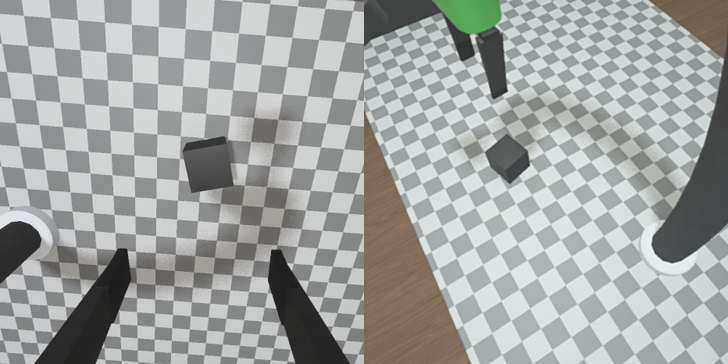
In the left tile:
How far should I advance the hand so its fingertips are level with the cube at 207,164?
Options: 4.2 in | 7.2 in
7.2 in
